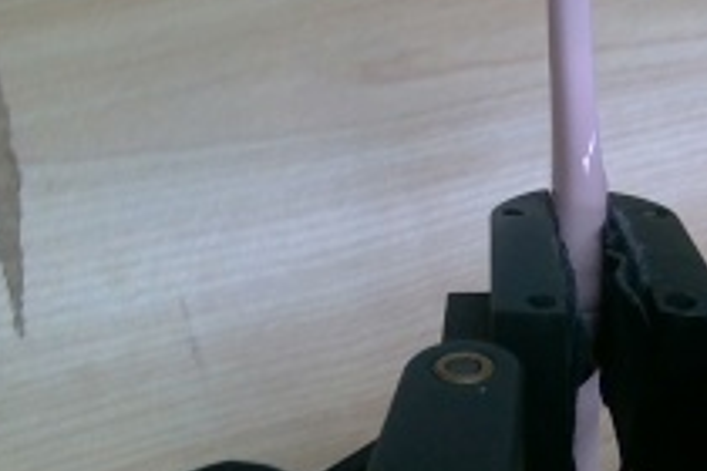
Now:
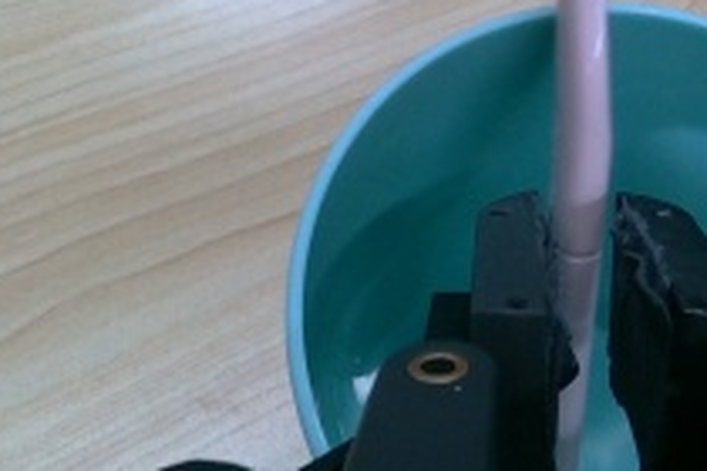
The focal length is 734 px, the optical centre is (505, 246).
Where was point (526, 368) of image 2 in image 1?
on the gripper
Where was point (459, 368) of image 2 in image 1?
on the gripper
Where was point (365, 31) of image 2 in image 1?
out of view
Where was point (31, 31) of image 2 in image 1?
out of view
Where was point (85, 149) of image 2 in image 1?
out of view
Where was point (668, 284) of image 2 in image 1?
on the gripper
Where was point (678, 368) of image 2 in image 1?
on the gripper
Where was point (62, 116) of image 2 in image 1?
out of view
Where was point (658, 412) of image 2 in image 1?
on the gripper
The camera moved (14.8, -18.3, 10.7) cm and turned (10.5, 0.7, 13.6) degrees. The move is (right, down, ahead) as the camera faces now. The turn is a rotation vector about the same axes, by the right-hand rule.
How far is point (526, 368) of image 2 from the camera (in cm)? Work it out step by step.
Same point in image 1: it moves with the camera, so can't triangulate
Estimated depth ≈ 7.8 cm
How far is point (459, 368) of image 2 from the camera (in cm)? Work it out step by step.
Same point in image 1: it moves with the camera, so can't triangulate
Estimated depth ≈ 7.3 cm
